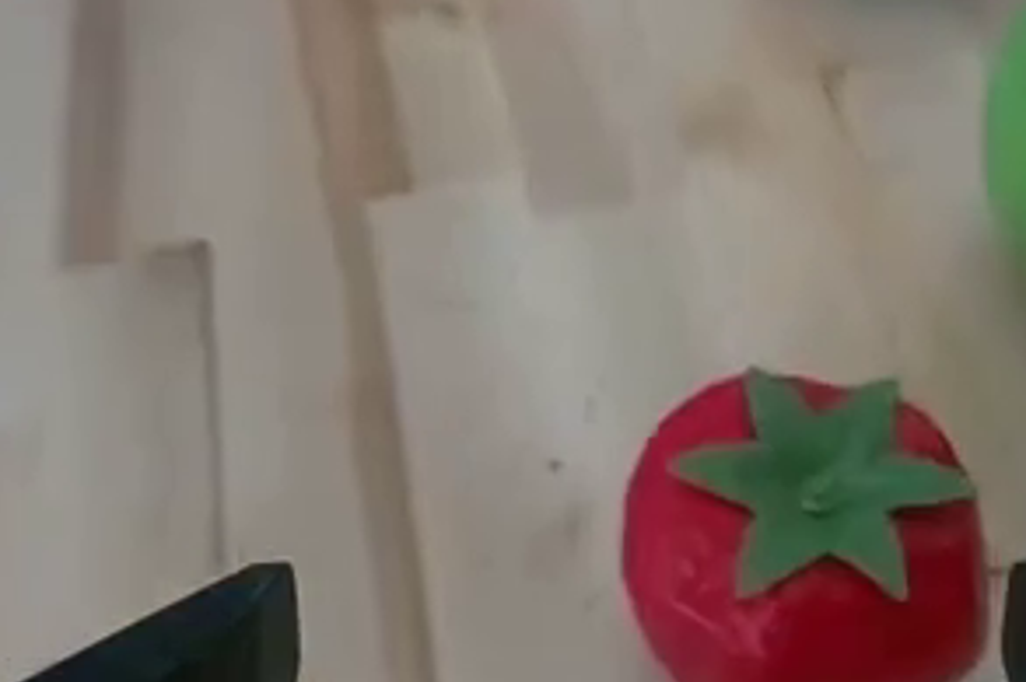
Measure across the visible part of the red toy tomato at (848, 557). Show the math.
Actual span ~ 5.8 cm
Endpoints: (625, 557), (982, 557)
Apparent span = 982 - 625 = 357 px
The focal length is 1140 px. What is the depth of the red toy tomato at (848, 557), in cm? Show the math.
Distance from the camera = focal length * actual span / apparent span = 1140 * 5.8 / 357 = 18.5 cm
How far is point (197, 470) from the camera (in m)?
0.27
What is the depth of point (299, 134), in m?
0.33
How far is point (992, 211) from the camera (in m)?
0.26
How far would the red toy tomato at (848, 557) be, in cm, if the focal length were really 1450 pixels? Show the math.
Distance from the camera = focal length * actual span / apparent span = 1450 * 5.8 / 357 = 23.6 cm
